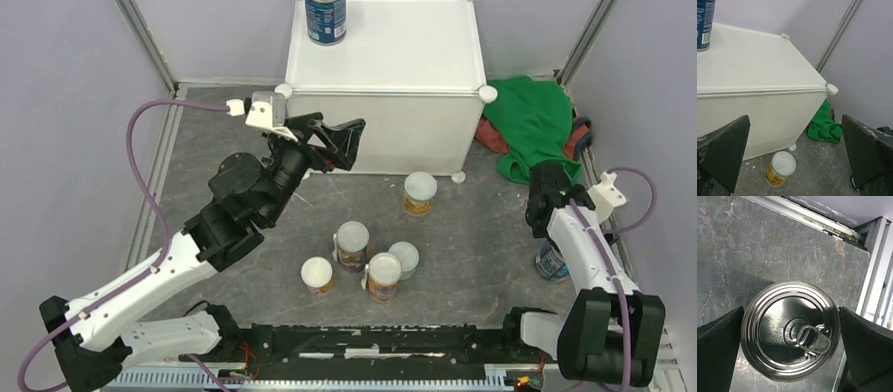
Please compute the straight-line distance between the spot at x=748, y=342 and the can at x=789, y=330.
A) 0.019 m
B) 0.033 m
B
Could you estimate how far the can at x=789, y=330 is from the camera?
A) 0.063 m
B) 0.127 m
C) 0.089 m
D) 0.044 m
B
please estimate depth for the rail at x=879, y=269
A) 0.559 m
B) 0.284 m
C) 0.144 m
B
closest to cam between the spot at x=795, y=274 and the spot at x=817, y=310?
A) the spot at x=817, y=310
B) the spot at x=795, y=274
A
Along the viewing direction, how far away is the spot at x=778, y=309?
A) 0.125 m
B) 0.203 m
A
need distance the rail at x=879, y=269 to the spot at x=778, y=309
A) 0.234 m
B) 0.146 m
A
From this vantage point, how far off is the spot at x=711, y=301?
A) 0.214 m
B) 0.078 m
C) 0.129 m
A
